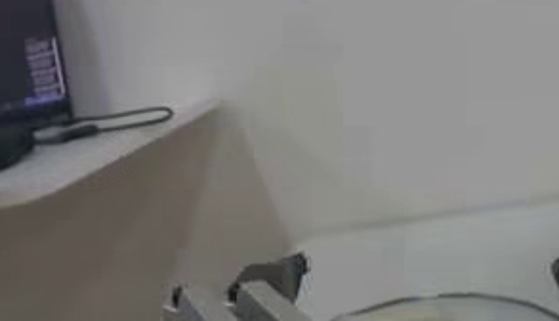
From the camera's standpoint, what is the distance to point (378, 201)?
0.797 meters

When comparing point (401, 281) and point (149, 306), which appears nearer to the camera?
point (401, 281)

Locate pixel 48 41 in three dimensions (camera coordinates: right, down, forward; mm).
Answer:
(-284, -153, 854)

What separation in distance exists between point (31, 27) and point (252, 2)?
28.7 centimetres

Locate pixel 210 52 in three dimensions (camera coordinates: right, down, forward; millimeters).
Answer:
(-83, -137, 821)

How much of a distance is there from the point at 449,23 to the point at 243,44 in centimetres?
26.0

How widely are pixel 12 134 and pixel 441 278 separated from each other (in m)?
0.434

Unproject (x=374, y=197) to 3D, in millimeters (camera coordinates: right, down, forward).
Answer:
(123, 47, 797)

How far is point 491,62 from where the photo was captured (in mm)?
704

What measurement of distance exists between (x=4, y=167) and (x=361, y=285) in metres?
0.350

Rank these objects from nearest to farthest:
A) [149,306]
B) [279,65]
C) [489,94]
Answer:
[489,94], [279,65], [149,306]

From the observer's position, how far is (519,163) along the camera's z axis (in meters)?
0.724

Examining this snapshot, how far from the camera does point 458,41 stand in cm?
71.1

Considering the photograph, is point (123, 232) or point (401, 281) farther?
point (123, 232)

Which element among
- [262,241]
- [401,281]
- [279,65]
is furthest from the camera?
[262,241]

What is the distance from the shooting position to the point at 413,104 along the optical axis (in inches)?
29.50

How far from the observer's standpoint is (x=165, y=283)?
3.085ft

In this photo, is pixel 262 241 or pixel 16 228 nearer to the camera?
pixel 262 241

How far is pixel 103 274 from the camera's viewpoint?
96.5cm

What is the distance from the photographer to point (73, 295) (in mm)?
991

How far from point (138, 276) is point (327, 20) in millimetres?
453

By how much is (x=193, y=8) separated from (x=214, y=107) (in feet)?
0.417

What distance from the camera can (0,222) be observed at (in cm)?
99.5
